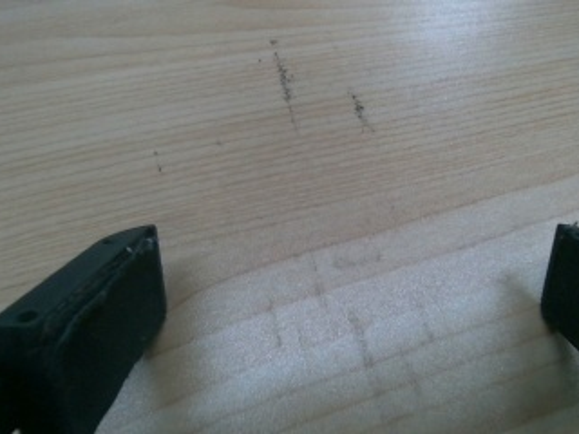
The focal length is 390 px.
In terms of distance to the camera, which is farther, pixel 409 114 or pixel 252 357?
pixel 409 114

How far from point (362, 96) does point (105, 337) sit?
0.100 metres

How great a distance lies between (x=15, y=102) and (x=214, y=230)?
8.5 cm

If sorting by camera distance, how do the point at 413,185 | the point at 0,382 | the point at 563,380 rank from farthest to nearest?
1. the point at 413,185
2. the point at 563,380
3. the point at 0,382

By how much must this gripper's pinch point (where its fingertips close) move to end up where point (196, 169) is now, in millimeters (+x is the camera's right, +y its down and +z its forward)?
(-43, -22, 5)

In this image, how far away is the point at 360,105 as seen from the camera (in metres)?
0.125

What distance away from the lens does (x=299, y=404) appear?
0.088 meters

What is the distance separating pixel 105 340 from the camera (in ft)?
0.223

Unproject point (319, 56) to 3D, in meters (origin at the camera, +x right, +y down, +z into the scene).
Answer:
(0.010, -0.055, 0.135)

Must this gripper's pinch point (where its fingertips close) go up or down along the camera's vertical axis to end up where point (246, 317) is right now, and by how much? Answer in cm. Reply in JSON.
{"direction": "down", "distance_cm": 1.7}

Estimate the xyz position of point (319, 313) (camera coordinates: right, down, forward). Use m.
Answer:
(0.007, 0.024, 0.096)

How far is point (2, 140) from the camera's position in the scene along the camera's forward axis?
12.7 centimetres

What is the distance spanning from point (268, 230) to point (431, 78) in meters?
0.075

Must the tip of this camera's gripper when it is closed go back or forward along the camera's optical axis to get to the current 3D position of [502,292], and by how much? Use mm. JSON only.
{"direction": "back", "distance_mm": 17}

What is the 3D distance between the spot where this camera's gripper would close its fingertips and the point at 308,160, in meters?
0.027

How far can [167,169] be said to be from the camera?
11.8 cm

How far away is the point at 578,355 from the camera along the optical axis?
0.287 feet

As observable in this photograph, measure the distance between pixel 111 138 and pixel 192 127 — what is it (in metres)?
0.025

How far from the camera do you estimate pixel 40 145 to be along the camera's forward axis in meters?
0.125

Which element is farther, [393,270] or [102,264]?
[393,270]

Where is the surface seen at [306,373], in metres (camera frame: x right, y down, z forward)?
(0.004, 0.036, 0.090)

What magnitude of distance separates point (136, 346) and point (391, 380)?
0.055m

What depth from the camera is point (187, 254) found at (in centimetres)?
10.6

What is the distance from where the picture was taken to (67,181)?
0.388 feet

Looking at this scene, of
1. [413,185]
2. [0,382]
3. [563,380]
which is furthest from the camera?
[413,185]

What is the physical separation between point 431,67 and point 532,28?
1.72 inches

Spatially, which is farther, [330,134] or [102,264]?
[330,134]
